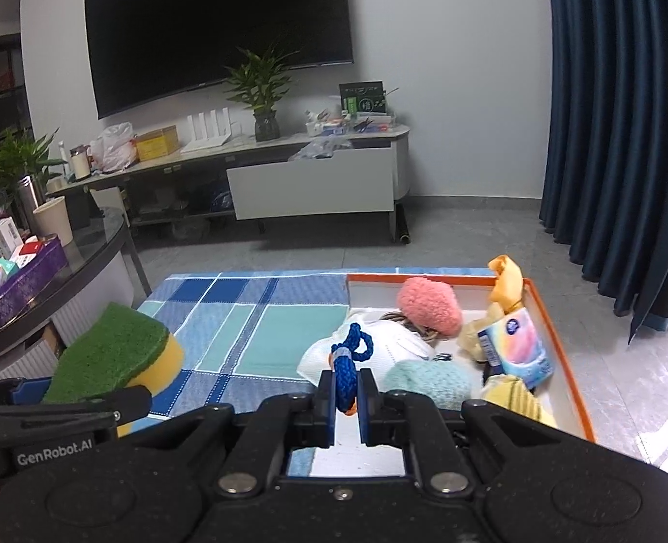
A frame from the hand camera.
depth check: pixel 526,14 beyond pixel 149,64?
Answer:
No.
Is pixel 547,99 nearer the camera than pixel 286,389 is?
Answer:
No.
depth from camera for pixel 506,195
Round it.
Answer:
About 1.6 meters.
